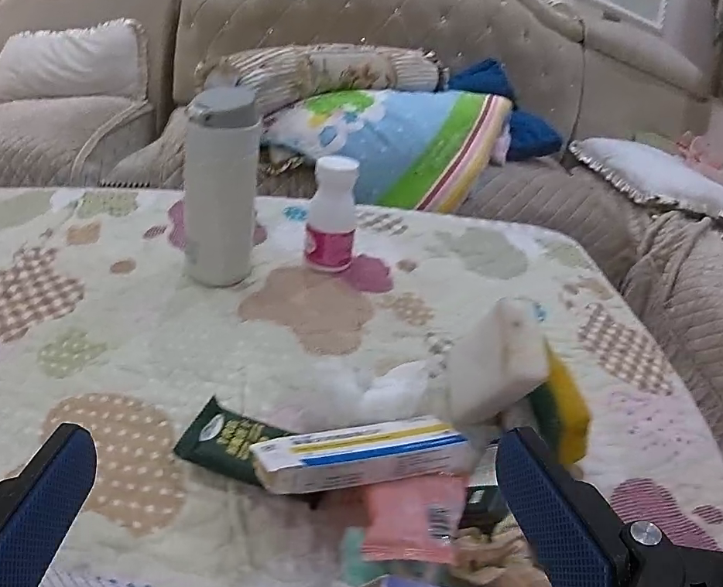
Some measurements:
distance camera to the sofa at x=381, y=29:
137.0cm
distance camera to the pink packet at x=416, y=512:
22.8cm
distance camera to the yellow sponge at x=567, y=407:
28.0cm
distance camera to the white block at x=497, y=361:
29.2cm
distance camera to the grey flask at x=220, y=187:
37.1cm
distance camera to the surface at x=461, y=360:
32.8cm
